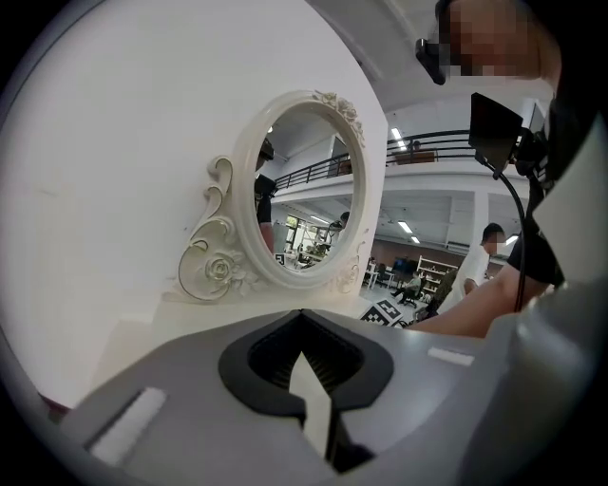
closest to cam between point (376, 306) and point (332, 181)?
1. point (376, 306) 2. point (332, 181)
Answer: 1.
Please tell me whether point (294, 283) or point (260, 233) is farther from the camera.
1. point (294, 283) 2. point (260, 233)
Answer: 1.
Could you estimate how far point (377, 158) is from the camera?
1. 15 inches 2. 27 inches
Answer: 2.
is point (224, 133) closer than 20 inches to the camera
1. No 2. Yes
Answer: 2.
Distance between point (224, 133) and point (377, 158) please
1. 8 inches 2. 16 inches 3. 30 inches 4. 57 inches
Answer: 3.
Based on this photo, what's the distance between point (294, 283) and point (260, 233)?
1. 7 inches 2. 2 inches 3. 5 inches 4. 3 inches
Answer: 1.
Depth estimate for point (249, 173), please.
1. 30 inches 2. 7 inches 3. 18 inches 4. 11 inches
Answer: 4.
